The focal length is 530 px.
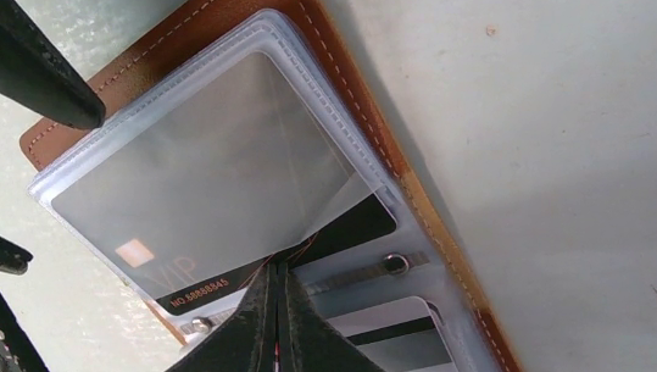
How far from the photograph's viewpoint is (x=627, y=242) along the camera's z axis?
11.9 centimetres

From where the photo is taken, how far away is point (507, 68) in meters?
0.111

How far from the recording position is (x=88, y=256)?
0.583 ft

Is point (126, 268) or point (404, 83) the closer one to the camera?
point (404, 83)

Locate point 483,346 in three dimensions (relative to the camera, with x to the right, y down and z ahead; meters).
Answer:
(0.039, 0.041, 0.135)

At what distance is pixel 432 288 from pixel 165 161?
7.3 cm

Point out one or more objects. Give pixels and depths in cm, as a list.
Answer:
- holder (162, 40): 12.5 cm

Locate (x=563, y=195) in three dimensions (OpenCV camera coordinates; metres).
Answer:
(0.051, 0.002, 0.119)

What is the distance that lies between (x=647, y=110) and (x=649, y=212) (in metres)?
0.022

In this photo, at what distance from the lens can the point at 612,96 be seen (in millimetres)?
108

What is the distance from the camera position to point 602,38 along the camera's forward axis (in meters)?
0.104

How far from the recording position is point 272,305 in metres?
0.109

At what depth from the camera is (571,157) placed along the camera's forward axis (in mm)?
115

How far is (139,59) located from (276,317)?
0.073 meters

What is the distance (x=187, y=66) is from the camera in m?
0.116

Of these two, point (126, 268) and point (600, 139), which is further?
point (126, 268)

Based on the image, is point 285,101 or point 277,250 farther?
point 277,250

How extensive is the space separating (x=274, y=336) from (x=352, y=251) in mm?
45
